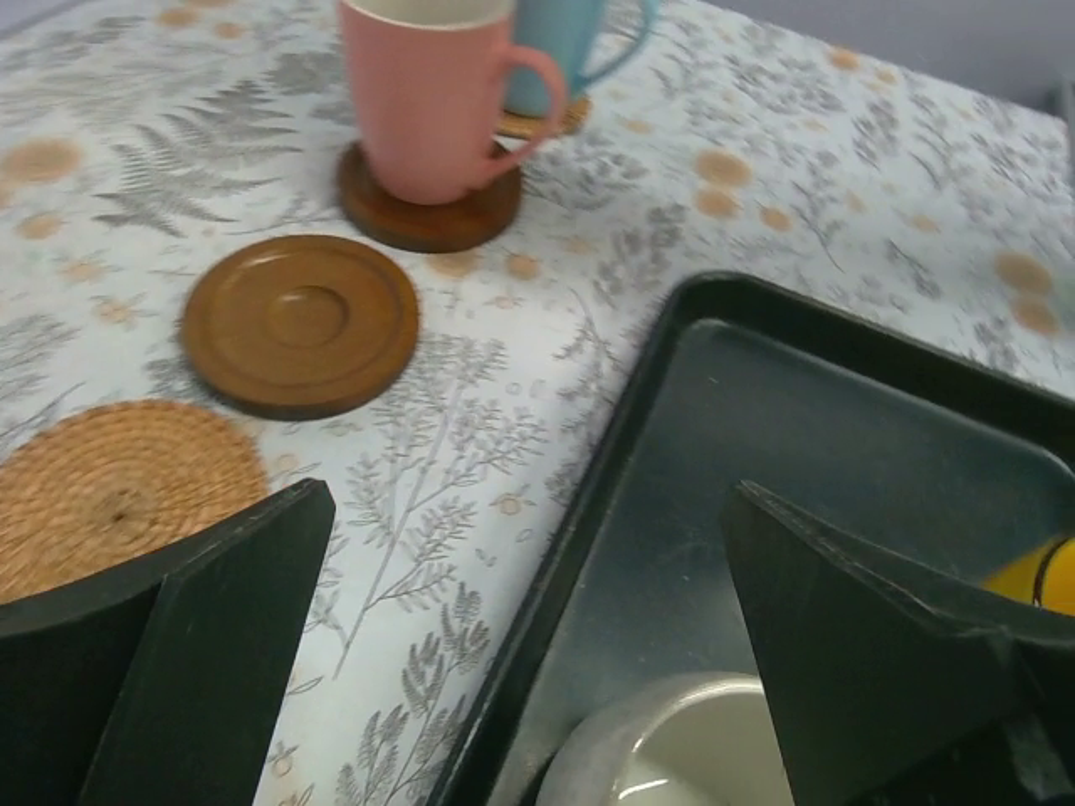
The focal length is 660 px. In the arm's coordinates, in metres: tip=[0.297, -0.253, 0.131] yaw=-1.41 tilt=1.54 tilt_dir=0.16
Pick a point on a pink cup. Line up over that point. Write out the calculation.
Pink cup: pixel (430, 62)
Spot straight below the gripper: (492, 656)
Offset right in the picture ~ -0.044 m
Offset up in the picture ~ 0.225 m
Picture right, in the arm's axes = (cos(yaw), sin(yaw)) = (cos(-1.41), sin(-1.41)) = (0.160, -0.987)
Picture up, in the arm's axes = (-sin(yaw), cos(yaw)) = (0.987, 0.160)
Move = offset right * picture right + offset up * picture up = -0.044 * (0.160, -0.987) + 0.225 * (0.987, 0.160) = (0.215, 0.079) m
Goal = tip + move = (0.297, -0.253) + (0.215, 0.079) = (0.512, -0.174) m
Length of the move = sqrt(0.215**2 + 0.079**2) = 0.229 m
Lined up before moving (within 0.02 m)? 0.229 >= 0.02, so no
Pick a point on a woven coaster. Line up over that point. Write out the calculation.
Woven coaster: pixel (125, 479)
Spot straight below the gripper: (492, 656)
Offset right in the picture ~ -0.148 m
Offset up in the picture ~ 0.061 m
Picture right, in the arm's axes = (cos(yaw), sin(yaw)) = (cos(-1.41), sin(-1.41)) = (0.160, -0.987)
Picture up, in the arm's axes = (-sin(yaw), cos(yaw)) = (0.987, 0.160)
Move = offset right * picture right + offset up * picture up = -0.148 * (0.160, -0.987) + 0.061 * (0.987, 0.160) = (0.037, 0.156) m
Goal = tip + move = (0.297, -0.253) + (0.037, 0.156) = (0.334, -0.097) m
Length of the move = sqrt(0.037**2 + 0.156**2) = 0.160 m
Lined up before moving (within 0.02 m)? 0.160 >= 0.02, so no
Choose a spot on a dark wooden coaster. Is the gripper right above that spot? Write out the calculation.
Dark wooden coaster: pixel (461, 225)
Spot straight below the gripper: (492, 656)
Offset right in the picture ~ -0.028 m
Offset up in the picture ~ 0.224 m
Picture right, in the arm's axes = (cos(yaw), sin(yaw)) = (cos(-1.41), sin(-1.41)) = (0.160, -0.987)
Picture up, in the arm's axes = (-sin(yaw), cos(yaw)) = (0.987, 0.160)
Move = offset right * picture right + offset up * picture up = -0.028 * (0.160, -0.987) + 0.224 * (0.987, 0.160) = (0.217, 0.063) m
Goal = tip + move = (0.297, -0.253) + (0.217, 0.063) = (0.514, -0.190) m
Length of the move = sqrt(0.217**2 + 0.063**2) = 0.226 m
Lined up (within 0.02 m)? 0.226 >= 0.02, so no
